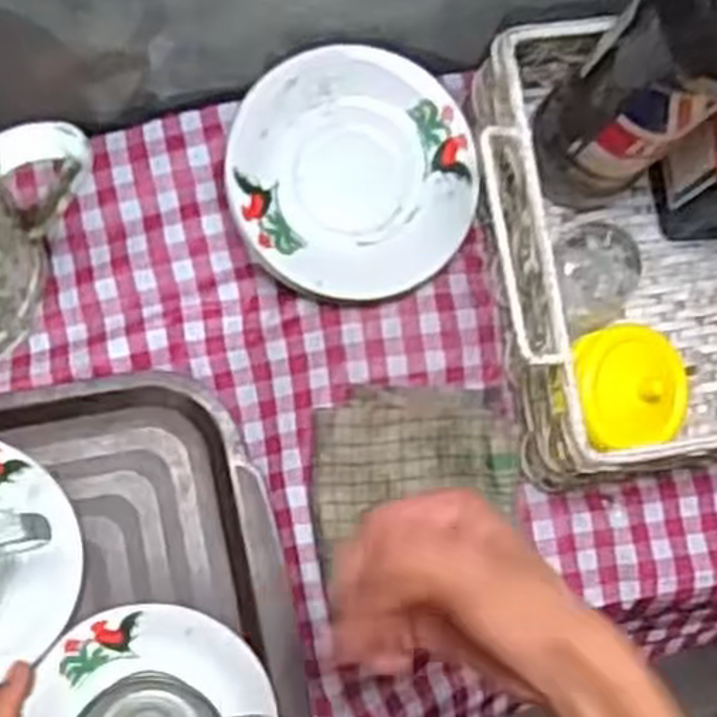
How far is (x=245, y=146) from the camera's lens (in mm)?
621

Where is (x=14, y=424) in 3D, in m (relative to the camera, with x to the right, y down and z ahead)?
(-0.205, 0.040, 0.605)

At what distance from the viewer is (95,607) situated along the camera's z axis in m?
0.601

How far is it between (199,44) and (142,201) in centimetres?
9.7

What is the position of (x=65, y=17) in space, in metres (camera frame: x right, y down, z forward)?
(-0.155, -0.175, 0.564)

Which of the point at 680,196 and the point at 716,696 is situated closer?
the point at 680,196

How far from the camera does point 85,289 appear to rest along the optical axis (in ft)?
2.103

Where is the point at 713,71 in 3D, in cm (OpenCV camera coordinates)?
(16.6, -13.2, 52.3)

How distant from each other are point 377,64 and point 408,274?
12.4cm

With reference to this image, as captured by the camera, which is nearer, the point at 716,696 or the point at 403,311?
the point at 403,311

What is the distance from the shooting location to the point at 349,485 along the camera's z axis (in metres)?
0.599

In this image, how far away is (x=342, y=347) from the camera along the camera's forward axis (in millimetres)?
629

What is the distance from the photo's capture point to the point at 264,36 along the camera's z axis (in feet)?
2.081

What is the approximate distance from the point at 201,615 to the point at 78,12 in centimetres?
33.7

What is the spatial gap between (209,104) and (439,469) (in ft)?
0.880

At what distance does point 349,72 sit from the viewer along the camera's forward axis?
2.096ft

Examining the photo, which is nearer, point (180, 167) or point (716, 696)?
point (180, 167)

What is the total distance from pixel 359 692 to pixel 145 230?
0.311m

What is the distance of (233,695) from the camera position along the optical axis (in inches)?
22.94

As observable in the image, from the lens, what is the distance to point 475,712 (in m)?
0.664

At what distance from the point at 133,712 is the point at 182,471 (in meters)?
0.149
